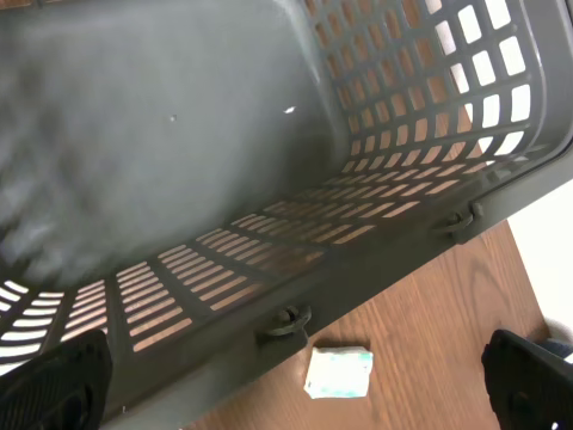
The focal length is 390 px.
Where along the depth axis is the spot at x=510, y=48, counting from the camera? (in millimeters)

The spot at x=510, y=48 sits about 262 millimeters away.

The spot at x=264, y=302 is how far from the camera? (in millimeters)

157 millimeters, roughly.

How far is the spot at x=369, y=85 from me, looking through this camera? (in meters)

That's 0.397 meters.

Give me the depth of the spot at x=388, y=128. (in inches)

Roughly 15.5 inches from the viewpoint.

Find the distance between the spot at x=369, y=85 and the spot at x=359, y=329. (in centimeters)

~29.4 centimeters

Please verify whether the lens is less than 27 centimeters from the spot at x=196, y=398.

Yes.

